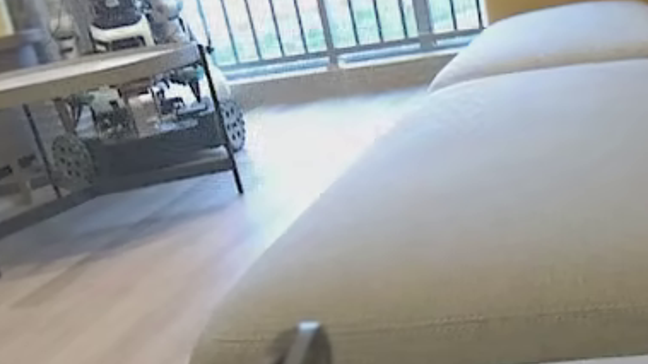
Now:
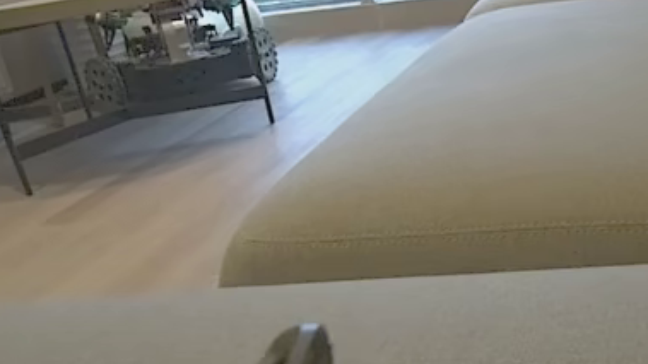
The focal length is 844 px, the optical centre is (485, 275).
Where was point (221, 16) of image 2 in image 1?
[188, 88]
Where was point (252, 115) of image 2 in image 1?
[220, 186]
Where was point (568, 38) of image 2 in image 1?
[526, 113]
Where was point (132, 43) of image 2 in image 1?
[99, 118]
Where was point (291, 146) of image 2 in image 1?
[261, 217]
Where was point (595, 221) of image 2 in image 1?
[553, 309]
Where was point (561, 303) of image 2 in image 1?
out of view
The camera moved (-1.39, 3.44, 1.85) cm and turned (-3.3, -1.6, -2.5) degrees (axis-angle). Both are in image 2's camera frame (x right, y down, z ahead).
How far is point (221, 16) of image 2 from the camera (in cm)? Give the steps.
In image 1: (188, 88)
Lens distortion: small
With the camera's turn undone = (188, 88) rotated by (3.3, 1.6, 2.5) degrees = (220, 26)
Parallax in y = 26 - 16 = 10 px
Pixels from centre = 26 - 275 = -249 px
Depth = (focal length × move down - pixels from centre × move ahead) / parallax = (844 × 3.44 - (-249) × 1.85) / 10 = (2903.36 - (-460.65)) / 10 = 3364.01 / 10 = 336.4 cm
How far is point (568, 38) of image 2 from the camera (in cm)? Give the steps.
In image 1: (526, 113)
Lens distortion: small
With the camera's turn undone = (526, 113) rotated by (3.3, 1.6, 2.5) degrees = (559, 64)
Parallax in y = 64 - 38 = 26 px
Pixels from centre = 64 - 275 = -211 px
Depth = (focal length × move down - pixels from centre × move ahead) / parallax = (844 × 3.44 - (-211) × 1.85) / 26 = (2903.36 - (-390.35)) / 26 = 3293.71 / 26 = 126.7 cm
